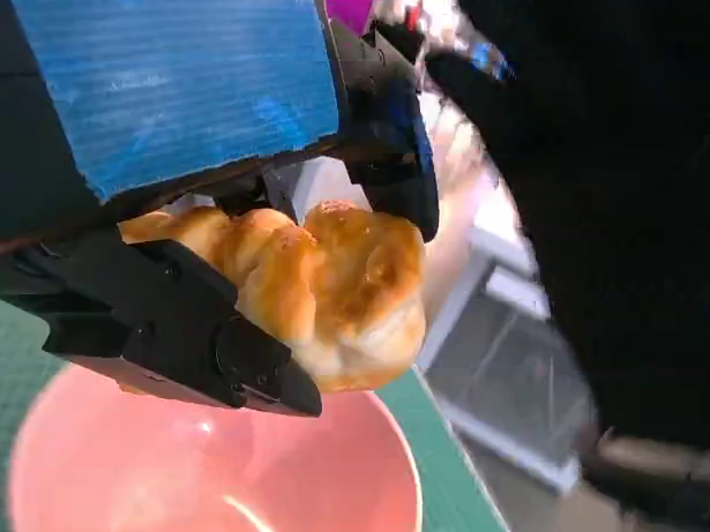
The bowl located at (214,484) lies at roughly 28.8 cm from the camera.
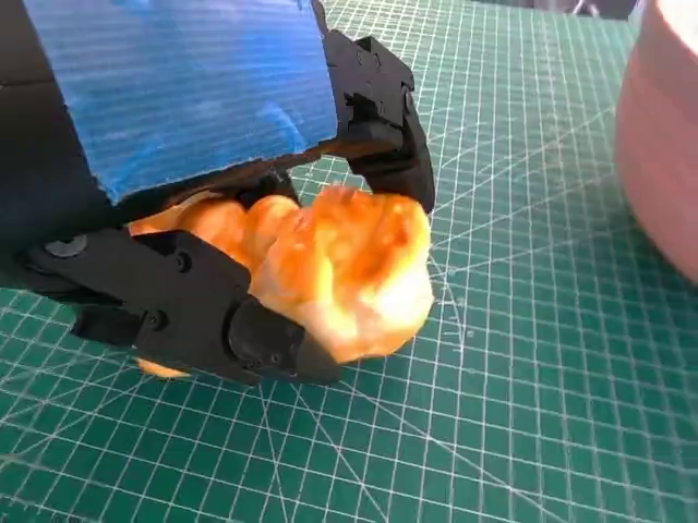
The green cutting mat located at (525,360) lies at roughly 16.7 cm from the camera.
